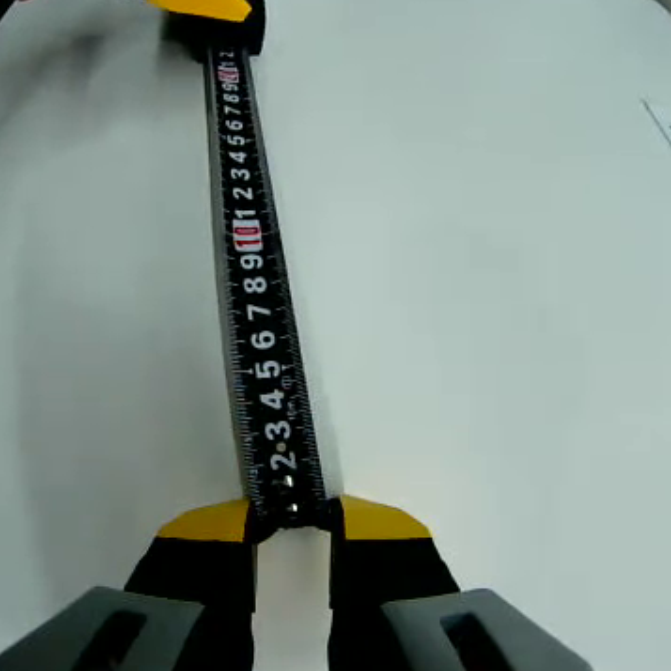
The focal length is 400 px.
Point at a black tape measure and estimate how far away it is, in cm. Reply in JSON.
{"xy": [271, 401], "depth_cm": 11.6}
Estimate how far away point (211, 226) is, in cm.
15.9
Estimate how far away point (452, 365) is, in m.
0.143
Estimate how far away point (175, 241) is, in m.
0.157
